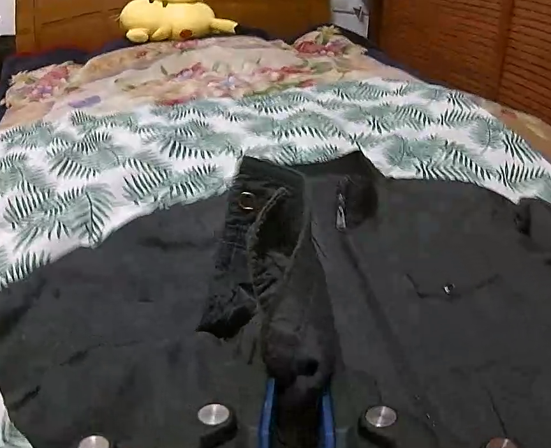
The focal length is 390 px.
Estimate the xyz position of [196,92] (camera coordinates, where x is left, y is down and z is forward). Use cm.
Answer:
(21.6, -35.2, 100.1)

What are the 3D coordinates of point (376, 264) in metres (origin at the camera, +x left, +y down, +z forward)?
(-0.108, 0.043, 0.410)

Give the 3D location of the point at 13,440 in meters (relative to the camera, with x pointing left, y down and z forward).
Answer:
(0.212, 0.165, 0.223)

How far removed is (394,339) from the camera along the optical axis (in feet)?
1.060

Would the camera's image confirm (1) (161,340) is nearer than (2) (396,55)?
Yes

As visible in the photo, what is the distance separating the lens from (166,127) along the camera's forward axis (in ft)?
2.457

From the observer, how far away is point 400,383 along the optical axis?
28.3 centimetres

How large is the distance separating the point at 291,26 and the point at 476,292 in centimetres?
162.2

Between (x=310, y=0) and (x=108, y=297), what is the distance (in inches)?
69.36

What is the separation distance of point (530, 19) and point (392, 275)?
91.3 centimetres

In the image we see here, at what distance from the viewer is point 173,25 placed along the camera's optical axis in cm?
133.8

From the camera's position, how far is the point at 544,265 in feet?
1.230

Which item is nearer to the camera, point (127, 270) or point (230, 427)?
point (230, 427)

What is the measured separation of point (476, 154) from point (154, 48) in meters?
1.182

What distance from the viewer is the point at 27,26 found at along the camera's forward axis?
1.288 metres

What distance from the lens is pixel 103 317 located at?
0.307 metres

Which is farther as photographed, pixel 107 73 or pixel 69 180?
pixel 107 73

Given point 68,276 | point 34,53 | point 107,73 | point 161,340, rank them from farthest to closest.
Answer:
point 34,53, point 107,73, point 68,276, point 161,340

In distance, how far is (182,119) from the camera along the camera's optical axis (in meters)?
0.783

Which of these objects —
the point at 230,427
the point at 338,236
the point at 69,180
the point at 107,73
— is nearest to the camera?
the point at 230,427

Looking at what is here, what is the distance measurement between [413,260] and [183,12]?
54.73 inches

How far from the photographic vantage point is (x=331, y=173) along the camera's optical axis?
0.536m

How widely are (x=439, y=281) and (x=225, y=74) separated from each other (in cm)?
99.7
